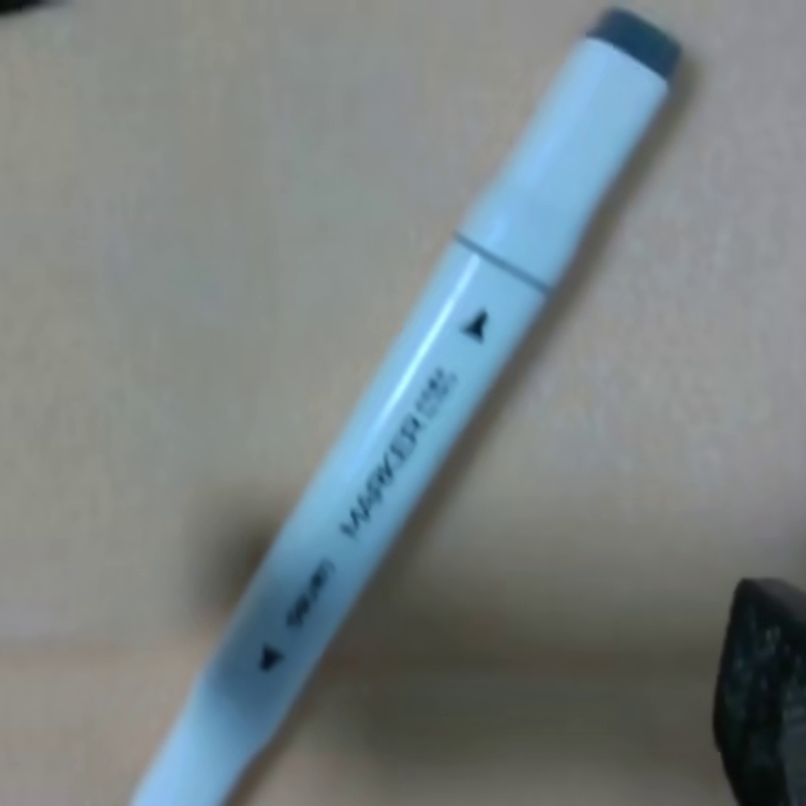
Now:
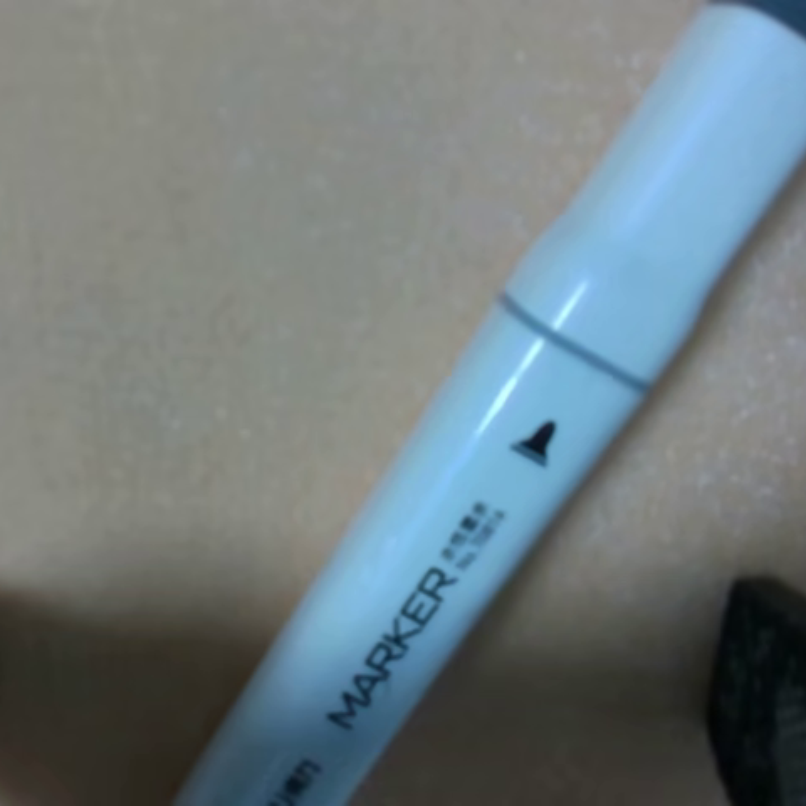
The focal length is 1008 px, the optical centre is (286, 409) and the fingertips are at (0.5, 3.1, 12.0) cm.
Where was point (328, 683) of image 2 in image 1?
[340, 504]
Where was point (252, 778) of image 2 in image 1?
[289, 579]
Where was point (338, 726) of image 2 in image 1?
[347, 536]
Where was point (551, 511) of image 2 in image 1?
[490, 378]
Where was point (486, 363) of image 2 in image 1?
[442, 275]
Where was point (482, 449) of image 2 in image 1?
[440, 333]
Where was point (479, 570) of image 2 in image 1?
[441, 418]
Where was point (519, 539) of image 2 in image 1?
[468, 397]
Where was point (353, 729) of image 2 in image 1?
[358, 539]
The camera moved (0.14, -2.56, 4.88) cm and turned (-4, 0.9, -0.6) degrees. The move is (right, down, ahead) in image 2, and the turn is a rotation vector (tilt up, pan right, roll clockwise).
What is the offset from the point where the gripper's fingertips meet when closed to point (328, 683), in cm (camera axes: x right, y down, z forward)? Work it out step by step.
Same point in image 1: (340, 504)
Lens distortion: small
With the camera's turn undone = (340, 504) rotated by (4, -0.9, 0.6) degrees = (323, 434)
Shift in y = 434 − 683 = -249 px
Pixels from centre = 434 − 409 = 25 px
Depth = (focal length × move down − pixels from centre × move ahead) / shift = (1008 × (-2.56) − 25 × 4.88) / (-249) = (-2580.48 − 122) / (-249) = -2702.48 / (-249) = 10.9 cm
Right of the camera = (x − centre x) × depth / focal length = (328 − 286) × 10.9 / 1008 = 0.5 cm
Down from the camera = (y − centre y) × depth / focal length = (683 − 409) × 10.9 / 1008 = 3.0 cm
From the fingertips = (right, down, depth) − fingertips = (0.5, 3.0, 10.9) − (0.5, 3.1, 12.0) = (0.0, -0.1, -1.1) cm
Between the fingers? yes
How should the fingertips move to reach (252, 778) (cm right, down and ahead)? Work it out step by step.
Same point in image 1: (289, 579)
Lens distortion: small
With the camera's turn undone = (289, 579) rotated by (4, -0.9, 0.6) degrees = (272, 507)
Shift in y = 507 − 778 = -271 px
Pixels from centre = 507 − 409 = 98 px
Depth = (focal length × move down − pixels from centre × move ahead) / shift = (1008 × (-2.56) − 98 × 4.88) / (-271) = (-2580.48 − 478.24) / (-271) = -3058.72 / (-271) = 11.3 cm
Right of the camera = (x − centre x) × depth / focal length = (252 − 286) × 11.3 / 1008 = -0.4 cm
Down from the camera = (y − centre y) × depth / focal length = (778 − 409) × 11.3 / 1008 = 4.1 cm
From the fingertips = (right, down, depth) − fingertips = (-0.4, 4.1, 11.3) − (0.5, 3.1, 12.0) = (-0.9, 1.0, -0.7) cm
Between the fingers? yes
